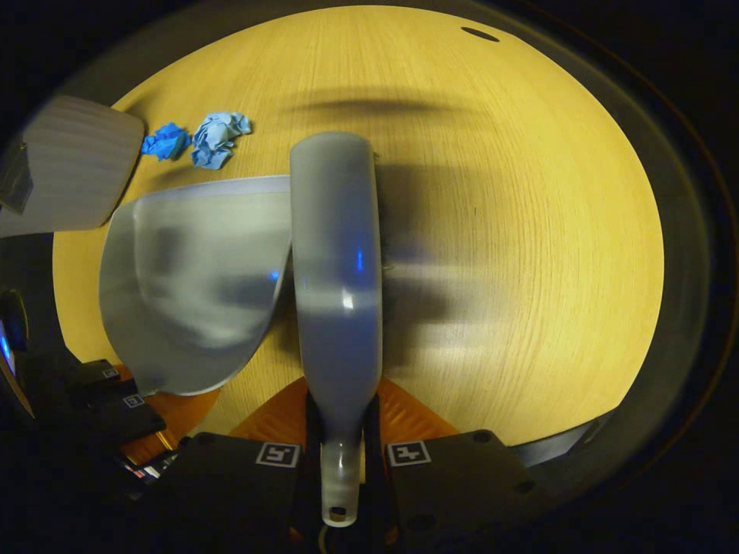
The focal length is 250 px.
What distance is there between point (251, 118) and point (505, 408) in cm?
32.8

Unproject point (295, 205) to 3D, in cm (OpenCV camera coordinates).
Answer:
(-2.8, -3.2, 9.4)

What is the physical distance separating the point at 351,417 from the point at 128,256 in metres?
0.26

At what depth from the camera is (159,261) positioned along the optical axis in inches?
6.71

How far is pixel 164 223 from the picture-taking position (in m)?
0.17

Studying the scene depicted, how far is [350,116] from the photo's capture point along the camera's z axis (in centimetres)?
14.4

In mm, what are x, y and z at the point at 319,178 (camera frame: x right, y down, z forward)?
(-17, -43, 88)

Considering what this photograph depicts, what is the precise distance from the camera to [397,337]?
15.8 centimetres

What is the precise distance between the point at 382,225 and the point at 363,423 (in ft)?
0.40

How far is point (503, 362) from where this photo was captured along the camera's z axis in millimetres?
148

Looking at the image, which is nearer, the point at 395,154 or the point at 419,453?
the point at 419,453

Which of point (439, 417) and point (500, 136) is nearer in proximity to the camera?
point (439, 417)

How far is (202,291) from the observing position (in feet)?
0.56

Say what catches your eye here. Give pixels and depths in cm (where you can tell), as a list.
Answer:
- dustpan [188,285]: 17.0 cm
- small grey broom [335,277]: 9.0 cm
- paper balls [167,141]

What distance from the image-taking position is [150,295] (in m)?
0.17

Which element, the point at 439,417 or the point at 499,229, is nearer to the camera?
the point at 439,417

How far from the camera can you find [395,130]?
141 mm

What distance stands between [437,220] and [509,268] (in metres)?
0.06
